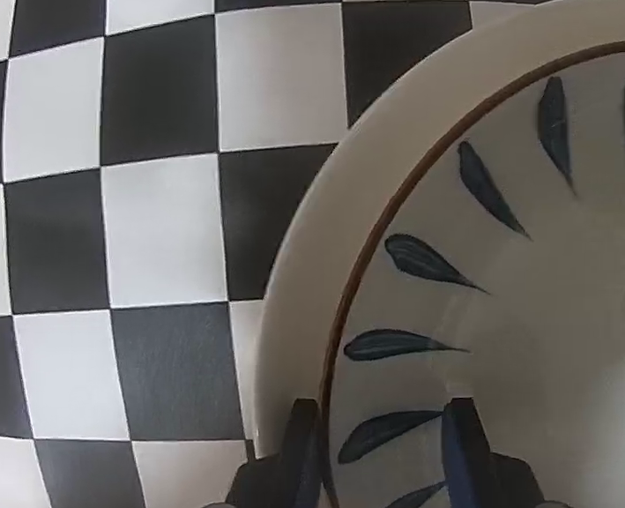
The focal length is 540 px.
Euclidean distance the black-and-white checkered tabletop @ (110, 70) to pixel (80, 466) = 12.8 cm
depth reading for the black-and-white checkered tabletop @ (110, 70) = 15.5 cm
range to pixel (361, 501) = 11.5 cm
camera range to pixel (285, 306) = 11.2 cm
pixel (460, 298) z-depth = 12.2 cm
